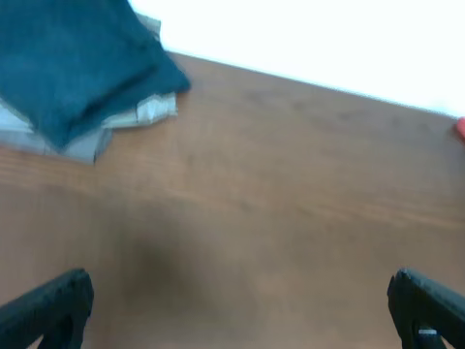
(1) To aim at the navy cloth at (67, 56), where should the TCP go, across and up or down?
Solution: left 21.5 cm, up 3.4 cm
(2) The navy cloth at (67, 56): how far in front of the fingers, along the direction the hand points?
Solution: about 33.6 cm
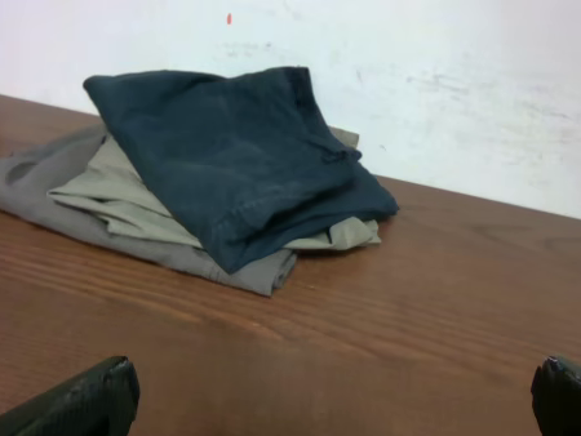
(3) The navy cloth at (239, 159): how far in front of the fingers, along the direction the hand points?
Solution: about 33.3 cm
